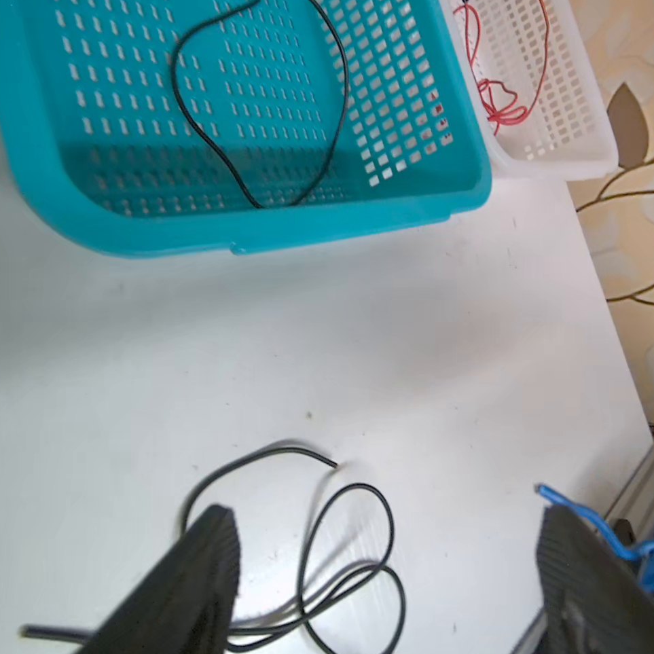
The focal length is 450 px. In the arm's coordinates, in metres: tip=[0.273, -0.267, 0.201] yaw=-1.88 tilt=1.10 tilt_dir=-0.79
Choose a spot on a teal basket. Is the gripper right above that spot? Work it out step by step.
Teal basket: pixel (86, 8)
Going straight down, the gripper lands at: (135, 513)
Gap right in the picture ≈ -0.084 m
Gap up in the picture ≈ 0.248 m
Picture right, in the arm's axes = (cos(yaw), sin(yaw)) = (cos(-1.88), sin(-1.88)) = (-0.304, -0.953)
Picture up, in the arm's axes = (-sin(yaw), cos(yaw)) = (0.953, -0.304)
Move = gap right × picture right + gap up × picture up = -0.084 × (-0.304, -0.953) + 0.248 × (0.953, -0.304) = (0.262, 0.005) m
Target = tip + move = (0.273, -0.267) + (0.262, 0.005) = (0.535, -0.262) m
Distance to move = √(0.262² + 0.005²) = 0.262 m
Lined up (within 0.02 m)? 0.262 ≥ 0.02, so no
